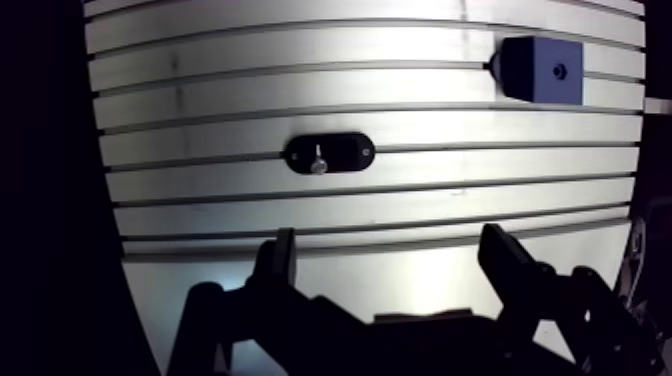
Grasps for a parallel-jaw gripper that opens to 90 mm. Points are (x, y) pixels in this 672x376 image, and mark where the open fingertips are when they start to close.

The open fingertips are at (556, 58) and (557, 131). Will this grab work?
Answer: No

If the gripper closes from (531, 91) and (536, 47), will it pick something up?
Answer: No

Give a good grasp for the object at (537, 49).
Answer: [[538, 32], [538, 106]]

